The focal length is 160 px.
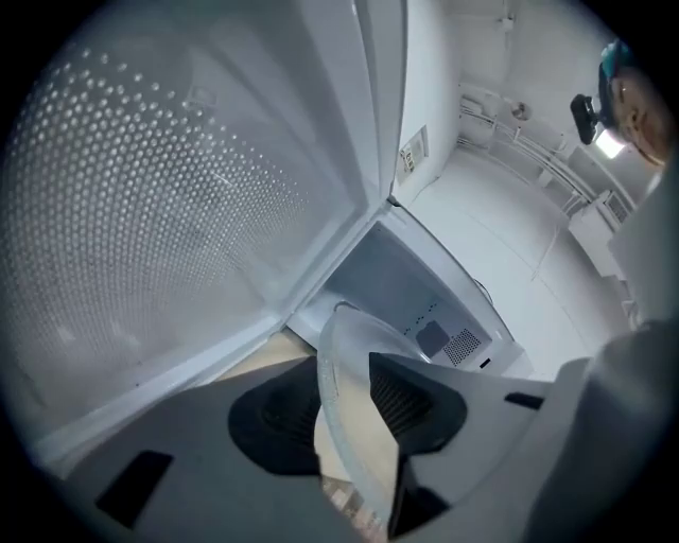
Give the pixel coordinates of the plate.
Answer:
(345,424)

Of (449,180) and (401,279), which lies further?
(449,180)

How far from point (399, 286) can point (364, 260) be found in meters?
0.131

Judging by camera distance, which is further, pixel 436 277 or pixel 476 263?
pixel 476 263

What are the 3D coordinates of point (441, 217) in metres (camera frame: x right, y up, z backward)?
(1.213, 0.692, -1.718)

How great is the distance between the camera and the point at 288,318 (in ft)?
0.735

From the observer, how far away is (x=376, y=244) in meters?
0.447

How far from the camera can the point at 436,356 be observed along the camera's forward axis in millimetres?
290

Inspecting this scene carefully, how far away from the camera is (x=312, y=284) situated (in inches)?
7.78

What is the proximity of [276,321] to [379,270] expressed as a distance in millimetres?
344

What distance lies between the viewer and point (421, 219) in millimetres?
1819

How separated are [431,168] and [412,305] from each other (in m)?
2.022

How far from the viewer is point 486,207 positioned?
4.845 ft

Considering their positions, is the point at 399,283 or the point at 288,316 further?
the point at 399,283

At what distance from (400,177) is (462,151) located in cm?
133.6

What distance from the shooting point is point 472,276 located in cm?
150.1

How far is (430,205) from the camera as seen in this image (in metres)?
1.789

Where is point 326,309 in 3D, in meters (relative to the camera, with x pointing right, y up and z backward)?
(-0.034, -0.073, -0.328)
